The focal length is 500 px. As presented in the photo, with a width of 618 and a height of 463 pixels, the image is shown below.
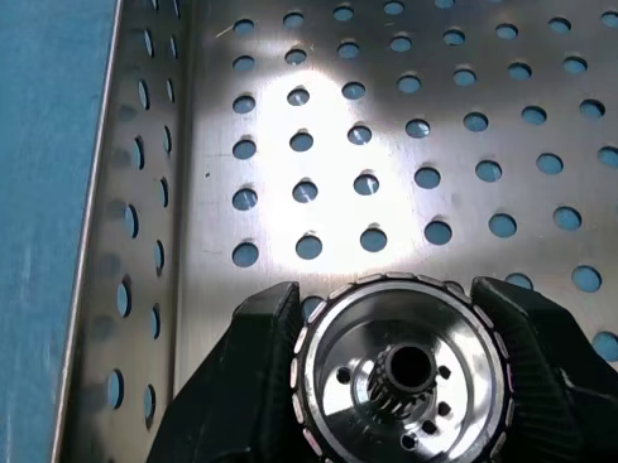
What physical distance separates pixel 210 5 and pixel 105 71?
0.063 m

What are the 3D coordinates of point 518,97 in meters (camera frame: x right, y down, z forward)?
(0.059, -0.037, 0.137)

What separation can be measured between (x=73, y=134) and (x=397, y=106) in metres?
0.082

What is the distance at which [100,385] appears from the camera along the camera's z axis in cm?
9.1

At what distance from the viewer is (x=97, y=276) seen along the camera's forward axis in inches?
3.78

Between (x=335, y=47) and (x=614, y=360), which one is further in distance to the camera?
(x=335, y=47)

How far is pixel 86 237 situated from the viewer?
0.095 metres

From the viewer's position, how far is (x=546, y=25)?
5.83 inches

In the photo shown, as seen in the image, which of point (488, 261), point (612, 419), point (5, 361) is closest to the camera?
point (612, 419)

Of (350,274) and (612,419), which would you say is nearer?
(612,419)

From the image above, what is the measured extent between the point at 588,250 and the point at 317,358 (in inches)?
2.98

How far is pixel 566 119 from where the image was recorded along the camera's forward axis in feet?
0.434

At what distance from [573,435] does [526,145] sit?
8.8 centimetres

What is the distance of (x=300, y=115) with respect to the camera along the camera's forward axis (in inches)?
5.51

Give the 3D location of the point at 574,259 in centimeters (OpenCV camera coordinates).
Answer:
(6.3, 0.7, 11.5)

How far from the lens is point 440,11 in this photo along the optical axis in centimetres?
15.3

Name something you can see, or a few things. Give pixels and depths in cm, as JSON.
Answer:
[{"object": "metal roller", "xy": [403, 382], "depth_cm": 7.6}]

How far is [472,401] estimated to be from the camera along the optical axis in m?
0.077
